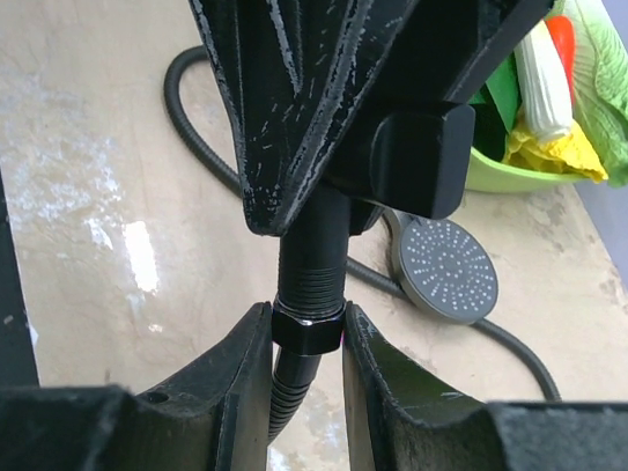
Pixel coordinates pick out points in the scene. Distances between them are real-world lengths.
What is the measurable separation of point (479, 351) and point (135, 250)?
13.55 inches

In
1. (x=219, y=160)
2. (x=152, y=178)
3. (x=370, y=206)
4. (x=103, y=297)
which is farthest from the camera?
(x=219, y=160)

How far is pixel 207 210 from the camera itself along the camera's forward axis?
39.0 centimetres

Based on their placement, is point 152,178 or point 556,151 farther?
point 556,151

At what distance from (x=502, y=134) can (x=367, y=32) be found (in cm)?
45.2

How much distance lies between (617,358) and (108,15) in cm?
68.7

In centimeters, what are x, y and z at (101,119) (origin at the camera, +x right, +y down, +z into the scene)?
(-17.7, -9.6, 38.0)

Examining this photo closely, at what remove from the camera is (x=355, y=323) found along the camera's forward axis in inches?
4.77

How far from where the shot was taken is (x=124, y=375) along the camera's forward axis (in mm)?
310

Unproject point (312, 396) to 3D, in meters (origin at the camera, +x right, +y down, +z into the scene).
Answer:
(-0.001, 0.131, 0.364)

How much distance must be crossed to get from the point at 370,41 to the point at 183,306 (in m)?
0.30

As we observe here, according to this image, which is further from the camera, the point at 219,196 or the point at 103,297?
the point at 219,196

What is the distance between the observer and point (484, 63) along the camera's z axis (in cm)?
11.0

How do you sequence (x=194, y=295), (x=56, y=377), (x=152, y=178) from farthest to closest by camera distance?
1. (x=152, y=178)
2. (x=194, y=295)
3. (x=56, y=377)

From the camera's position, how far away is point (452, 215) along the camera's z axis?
526 mm

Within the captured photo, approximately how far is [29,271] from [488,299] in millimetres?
394

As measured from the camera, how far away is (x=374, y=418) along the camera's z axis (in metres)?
0.07

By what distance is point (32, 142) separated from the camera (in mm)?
348

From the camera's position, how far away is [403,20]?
0.09m

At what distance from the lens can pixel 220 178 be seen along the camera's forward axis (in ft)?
1.33

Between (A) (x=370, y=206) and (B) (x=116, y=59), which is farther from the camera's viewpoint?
(B) (x=116, y=59)

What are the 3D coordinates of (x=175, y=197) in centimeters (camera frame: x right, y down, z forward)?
(-11.6, -3.2, 38.2)

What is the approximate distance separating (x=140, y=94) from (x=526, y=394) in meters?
0.48
